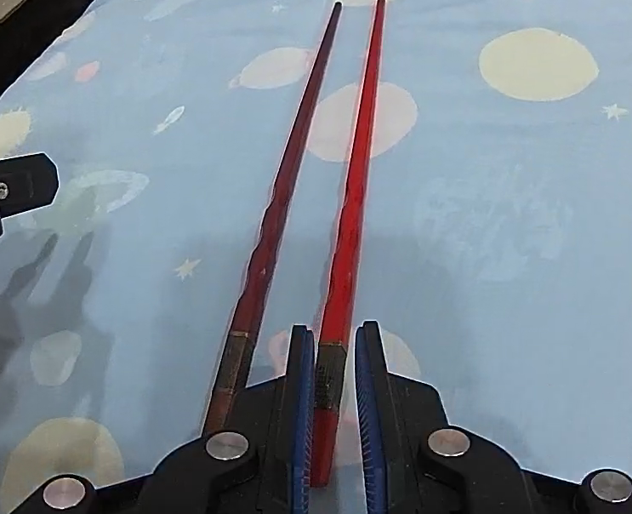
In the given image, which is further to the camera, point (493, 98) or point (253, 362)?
point (493, 98)

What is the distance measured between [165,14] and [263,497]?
345 millimetres

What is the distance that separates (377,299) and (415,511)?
88mm

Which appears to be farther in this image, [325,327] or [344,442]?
[325,327]

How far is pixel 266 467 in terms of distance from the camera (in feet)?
0.260

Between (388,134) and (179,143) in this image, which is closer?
(388,134)

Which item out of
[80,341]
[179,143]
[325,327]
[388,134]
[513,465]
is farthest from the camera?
[179,143]

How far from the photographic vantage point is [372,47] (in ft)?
0.762

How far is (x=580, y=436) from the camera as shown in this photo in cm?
11.4

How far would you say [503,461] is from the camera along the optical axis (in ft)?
0.242

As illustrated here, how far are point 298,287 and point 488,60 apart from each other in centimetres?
13.0

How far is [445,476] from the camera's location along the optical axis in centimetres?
7.4

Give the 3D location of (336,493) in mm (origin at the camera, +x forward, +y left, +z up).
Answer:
(124, -5, -60)

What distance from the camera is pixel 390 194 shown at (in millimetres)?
178

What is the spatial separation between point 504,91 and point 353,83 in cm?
6.6

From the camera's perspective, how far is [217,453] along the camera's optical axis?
0.255ft

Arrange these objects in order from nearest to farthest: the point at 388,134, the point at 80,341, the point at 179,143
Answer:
the point at 80,341
the point at 388,134
the point at 179,143

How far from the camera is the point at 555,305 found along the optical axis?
0.137 m

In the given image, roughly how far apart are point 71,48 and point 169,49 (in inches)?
4.54

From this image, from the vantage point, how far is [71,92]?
0.297 m

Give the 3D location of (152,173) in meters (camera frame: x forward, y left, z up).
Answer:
(0.221, 0.072, 0.036)

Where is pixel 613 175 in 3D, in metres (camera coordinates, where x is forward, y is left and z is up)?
(0.156, -0.100, 0.026)

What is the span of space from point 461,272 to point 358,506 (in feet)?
0.240
